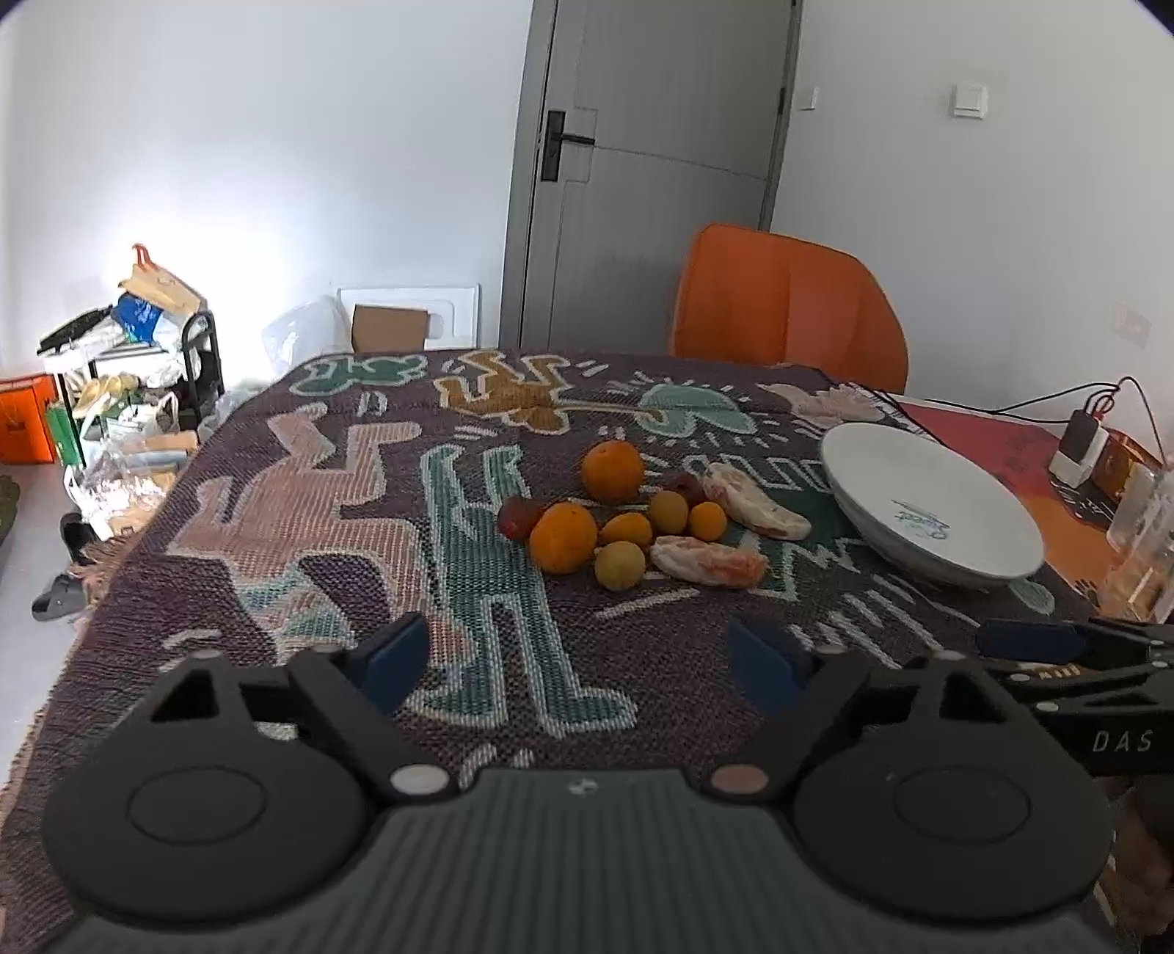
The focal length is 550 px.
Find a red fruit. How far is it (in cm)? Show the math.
Position in the image: (518, 516)
Edges: (505, 536), (528, 499)
Size in the image = √((528 - 505)² + (536 - 499)²) = 44 px
Physical size ≈ 2.5 cm
Distance from the camera = focal length × physical size / size in the image = 550 × 2.5 / 44 = 31.2 cm
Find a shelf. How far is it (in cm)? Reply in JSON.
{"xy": [125, 382], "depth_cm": 127.5}
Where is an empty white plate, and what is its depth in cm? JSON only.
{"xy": [932, 514], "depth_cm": 38.6}
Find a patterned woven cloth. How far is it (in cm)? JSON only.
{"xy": [353, 514], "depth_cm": 30.4}
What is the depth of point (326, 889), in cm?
3.8
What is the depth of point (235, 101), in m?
1.10
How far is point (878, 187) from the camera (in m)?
1.13
